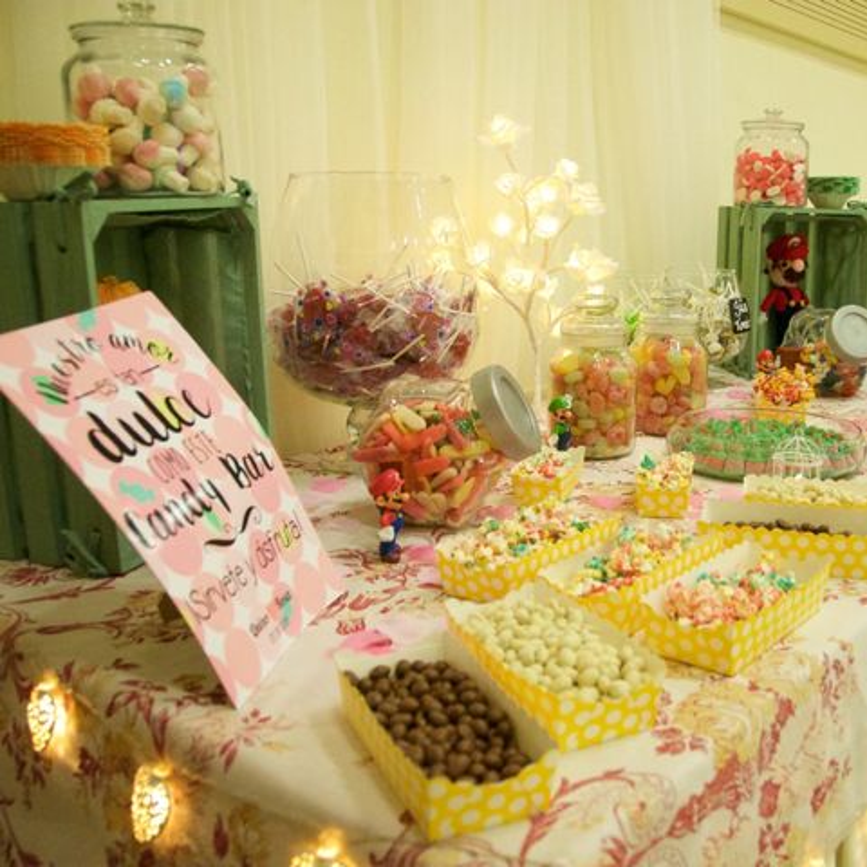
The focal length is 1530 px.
Q: between the yellow polka dot box at (443,792) and the green painted crate at (824,261) which is further from camera
A: the green painted crate
Q: Is the glass candy jar with metal lid at (447,443)'s width under 0.2 meters?
A: yes
Q: Looking at the yellow polka dot box at (443,792), how wide is it?
A: 0.1 meters
Q: The round glass bowl at (768,443) or the yellow paper tray at (560,708), farther from camera?
A: the round glass bowl
Q: Taking depth into account, what's the distance between the round glass bowl at (768,443) and the glass candy jar with metal lid at (447,443)?
A: 0.4 meters
Q: Roughly how long would you say the round glass bowl at (768,443) is?
A: 0.2 meters
Q: Before I do anything, I need to know how wide the yellow paper tray at (560,708) is.
A: 0.1 meters
